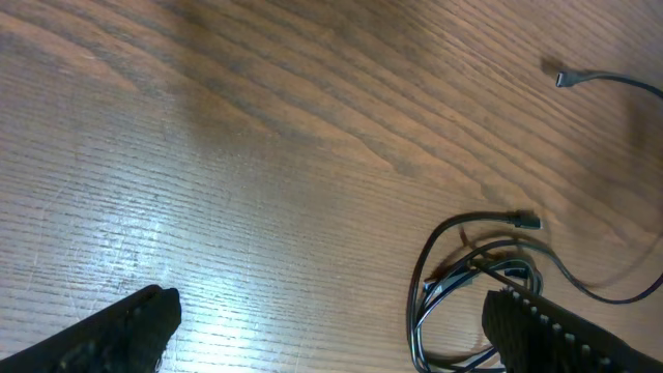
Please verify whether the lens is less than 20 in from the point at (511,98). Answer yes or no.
yes
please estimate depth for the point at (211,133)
It's about 193 mm away.
